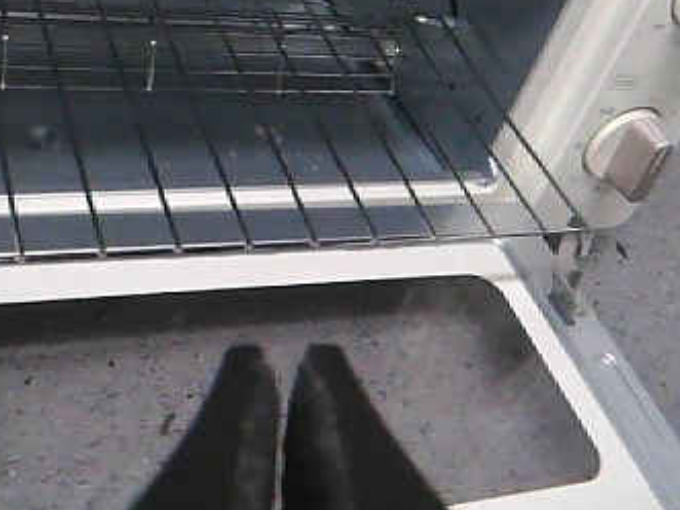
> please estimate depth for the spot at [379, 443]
9.2 cm
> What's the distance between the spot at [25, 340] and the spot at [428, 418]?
14.8 cm
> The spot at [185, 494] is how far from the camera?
8.3 cm
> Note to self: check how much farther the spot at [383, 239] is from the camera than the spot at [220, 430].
30.2 cm
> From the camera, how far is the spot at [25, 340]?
35.4 cm
